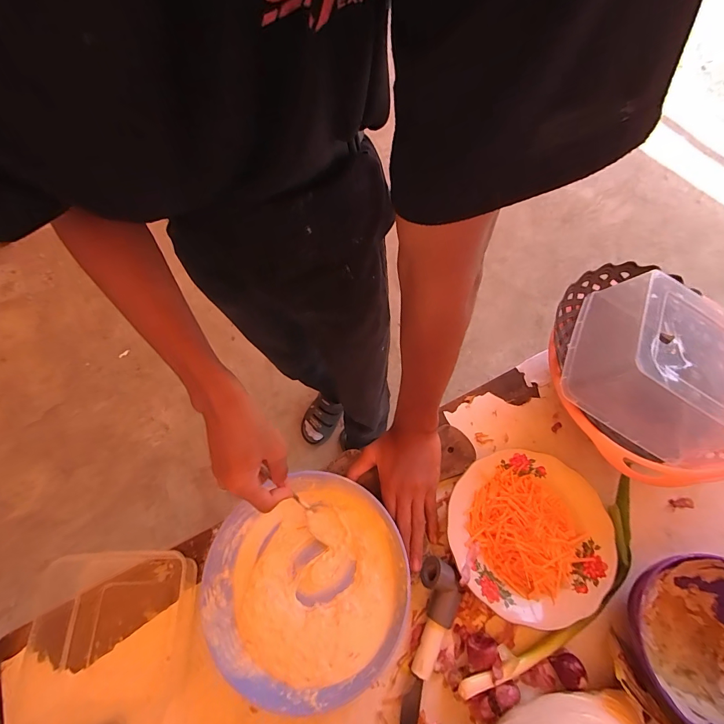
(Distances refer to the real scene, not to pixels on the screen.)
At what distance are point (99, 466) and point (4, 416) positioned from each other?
0.482 meters

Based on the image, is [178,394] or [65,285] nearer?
[178,394]

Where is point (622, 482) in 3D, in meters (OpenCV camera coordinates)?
(0.313, 0.144, 0.442)

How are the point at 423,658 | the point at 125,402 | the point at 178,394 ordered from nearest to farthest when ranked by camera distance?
the point at 423,658, the point at 178,394, the point at 125,402

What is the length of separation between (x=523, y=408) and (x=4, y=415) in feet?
6.236

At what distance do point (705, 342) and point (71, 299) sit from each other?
2.248 meters

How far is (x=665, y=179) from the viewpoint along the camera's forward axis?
1529mm

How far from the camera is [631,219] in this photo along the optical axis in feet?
4.815

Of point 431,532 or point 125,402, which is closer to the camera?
point 431,532

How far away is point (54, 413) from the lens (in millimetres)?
1489

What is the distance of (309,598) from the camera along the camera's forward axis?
0.417 meters

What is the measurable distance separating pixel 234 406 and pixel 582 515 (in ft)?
1.359

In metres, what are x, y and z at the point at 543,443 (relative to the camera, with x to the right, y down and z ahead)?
(0.241, 0.109, 0.488)

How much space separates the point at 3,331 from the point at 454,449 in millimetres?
2090

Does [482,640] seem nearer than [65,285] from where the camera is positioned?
Yes

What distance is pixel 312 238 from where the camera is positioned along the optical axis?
44.0 cm

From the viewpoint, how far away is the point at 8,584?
4.128 feet

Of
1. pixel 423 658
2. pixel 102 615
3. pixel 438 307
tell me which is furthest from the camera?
pixel 102 615

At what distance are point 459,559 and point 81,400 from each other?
5.623 feet

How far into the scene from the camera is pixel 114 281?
360 millimetres

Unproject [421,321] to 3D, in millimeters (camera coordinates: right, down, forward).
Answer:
(48, -32, 294)

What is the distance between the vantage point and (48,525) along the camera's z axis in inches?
46.84

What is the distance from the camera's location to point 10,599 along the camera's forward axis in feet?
4.042
